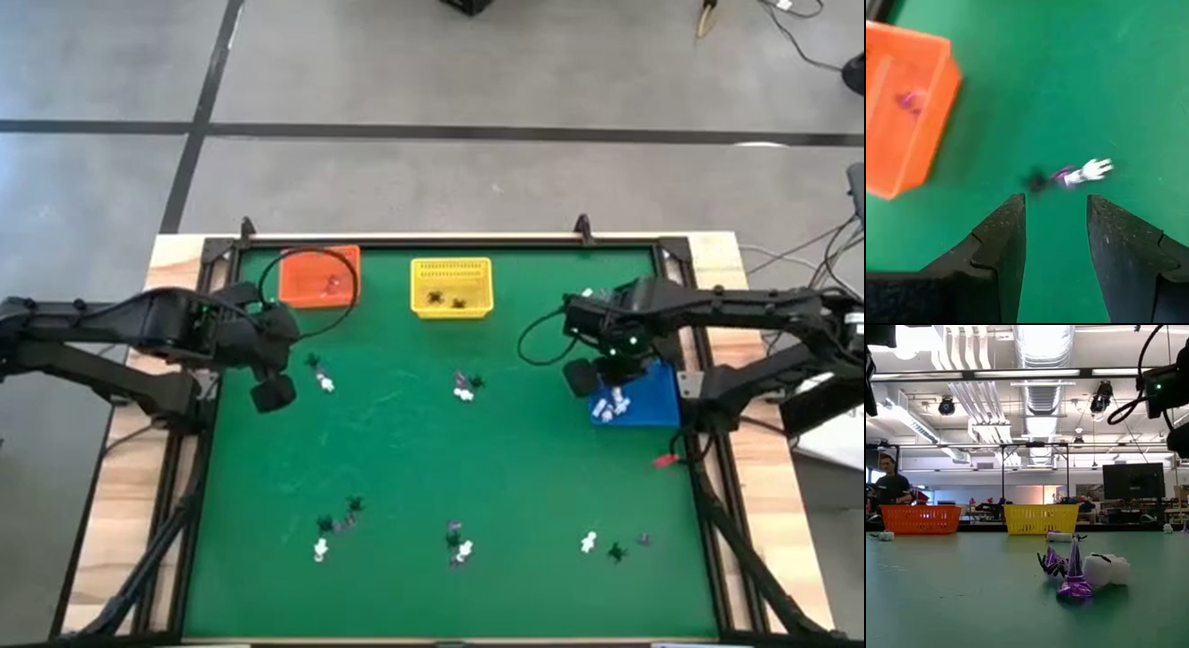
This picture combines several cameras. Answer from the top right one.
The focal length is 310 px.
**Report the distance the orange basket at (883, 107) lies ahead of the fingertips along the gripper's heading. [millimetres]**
248 mm.

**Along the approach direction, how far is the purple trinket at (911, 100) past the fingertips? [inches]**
9.6 in.

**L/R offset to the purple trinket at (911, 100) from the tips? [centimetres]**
Left: 14.1 cm.

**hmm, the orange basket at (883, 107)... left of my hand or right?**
Left.

